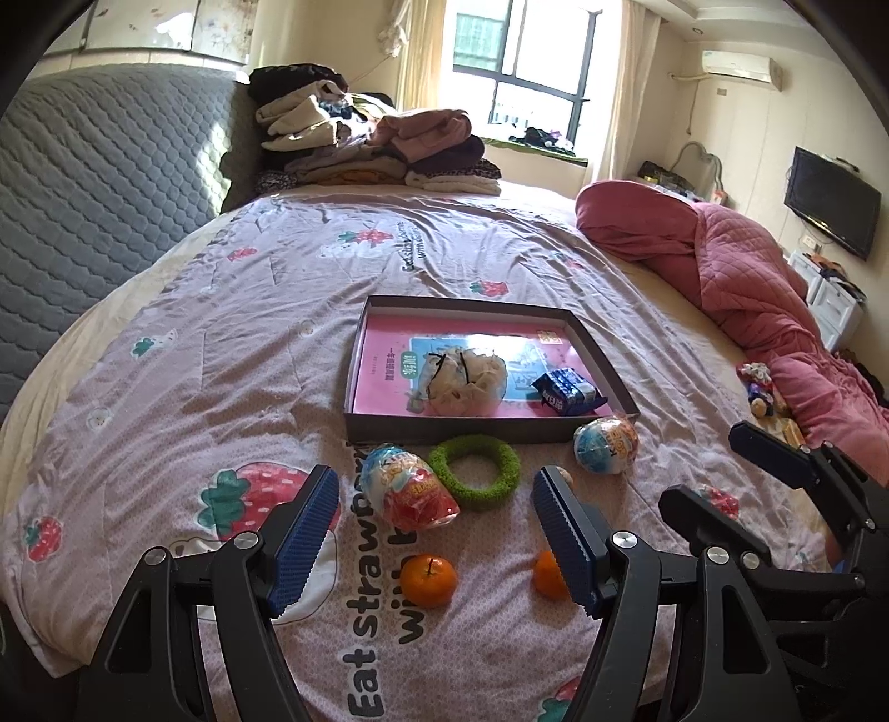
How much jaw opening does the wrapped egg at <411, 491> require in cm?

5.0

how far away is the box at <489, 430> from the camera in this shot
Give it in cm.

30.6

i need the depth for the wrapped egg at <411, 491>
Give it in cm.

21.8

Could you estimate how far the bed at <166, 345> is from the camera in cm?

34.7

